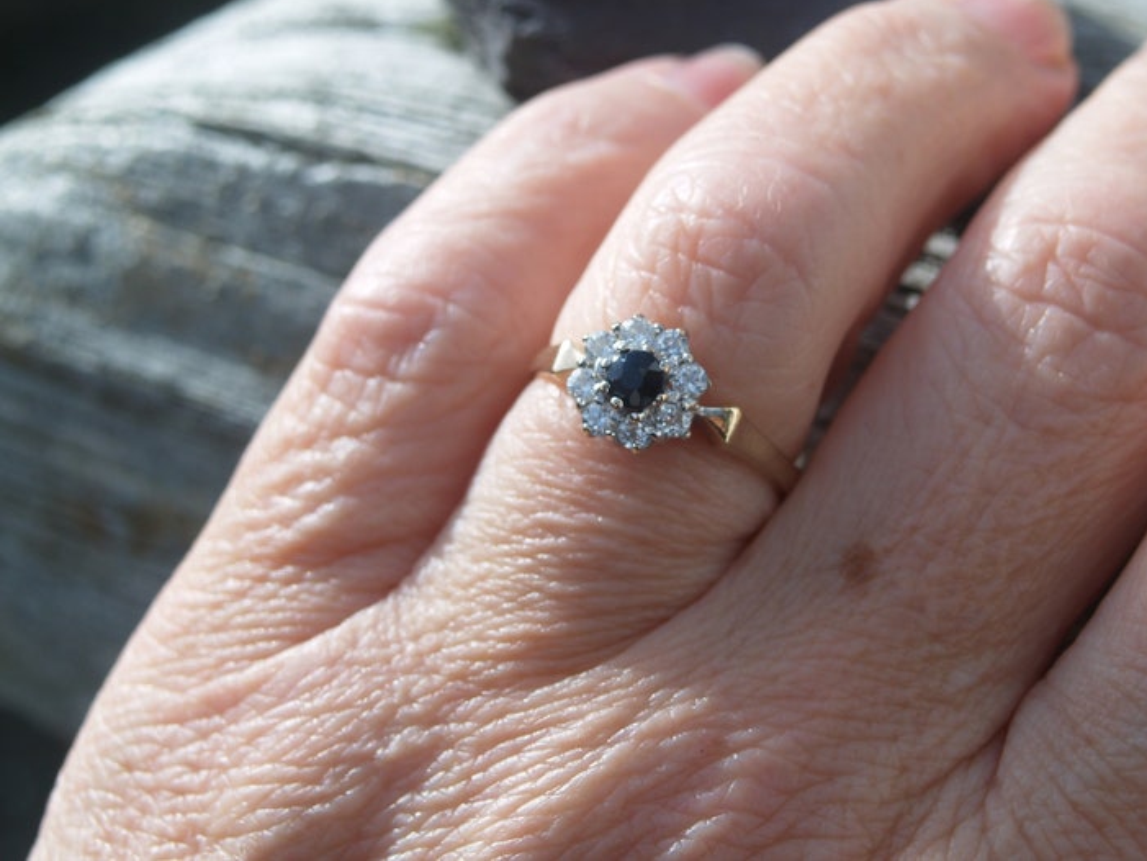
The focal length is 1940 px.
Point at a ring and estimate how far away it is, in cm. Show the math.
Pixel: (655, 393)
Endpoints: (547, 347), (796, 468)
Span in the image = sqrt((796 - 547)**2 + (468 - 347)**2) = 277 px
Physical span ~ 2.0 cm
Distance = focal length * physical span / span in the image = 1940 * 2.0 / 277 = 14.0 cm
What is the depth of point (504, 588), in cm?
14.3
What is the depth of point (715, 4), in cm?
17.9
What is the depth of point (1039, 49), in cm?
16.3
